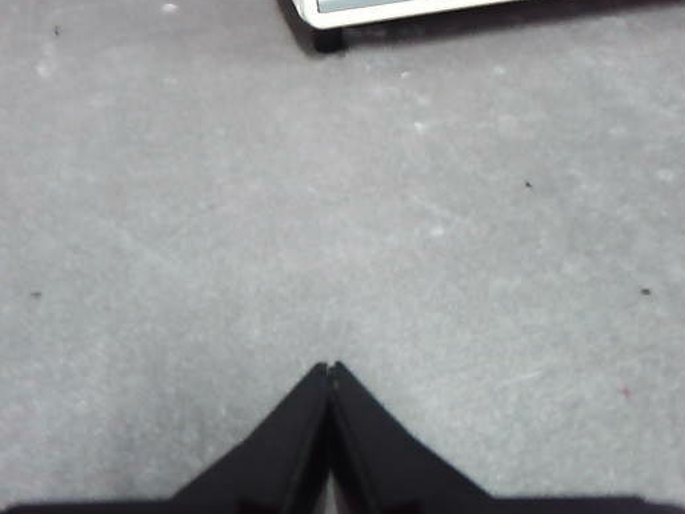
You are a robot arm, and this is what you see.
Would you say the spot at pixel <607, 165> or the spot at pixel <304, 3> is farther from the camera? Answer in JSON.
Answer:
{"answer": "spot at pixel <304, 3>"}
Depth estimate for the spot at pixel <44, 43>, please. [cm] Answer in JSON.
Answer:
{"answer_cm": 39.4}
which is nearer, the spot at pixel <32, 235> or the spot at pixel <568, 362>
Answer in JSON.
Answer:
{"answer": "spot at pixel <568, 362>"}
How far would I have to move to get from the spot at pixel <44, 43> to the spot at pixel <321, 189> in a straight line, in cm? Answer in JSON.
Answer:
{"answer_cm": 24.1}
depth check: the spot at pixel <677, 81> beyond the spot at pixel <321, 189>? Answer in JSON.
Answer:
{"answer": true}
